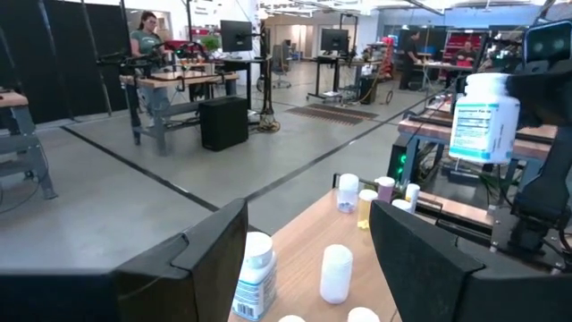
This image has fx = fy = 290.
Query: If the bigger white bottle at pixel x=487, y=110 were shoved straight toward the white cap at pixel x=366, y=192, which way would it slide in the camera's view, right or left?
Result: left
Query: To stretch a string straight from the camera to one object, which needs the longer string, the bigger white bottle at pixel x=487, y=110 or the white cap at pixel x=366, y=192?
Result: the white cap
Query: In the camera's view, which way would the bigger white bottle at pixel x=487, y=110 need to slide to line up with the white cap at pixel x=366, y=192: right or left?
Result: left
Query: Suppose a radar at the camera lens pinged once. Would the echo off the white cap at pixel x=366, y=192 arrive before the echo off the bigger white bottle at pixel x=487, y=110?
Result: no
